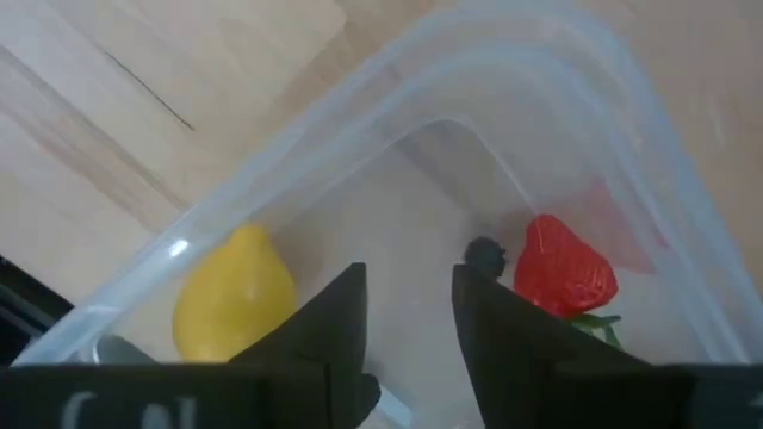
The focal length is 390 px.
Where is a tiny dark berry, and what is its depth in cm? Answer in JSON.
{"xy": [484, 253], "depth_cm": 14.8}
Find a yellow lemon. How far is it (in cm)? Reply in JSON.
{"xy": [233, 306], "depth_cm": 13.1}
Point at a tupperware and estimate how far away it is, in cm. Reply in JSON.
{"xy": [560, 82], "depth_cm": 12.1}
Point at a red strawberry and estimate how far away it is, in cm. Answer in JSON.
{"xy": [563, 265], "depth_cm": 12.2}
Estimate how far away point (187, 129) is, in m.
0.139
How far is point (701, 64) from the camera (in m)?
0.116
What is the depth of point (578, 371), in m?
0.046
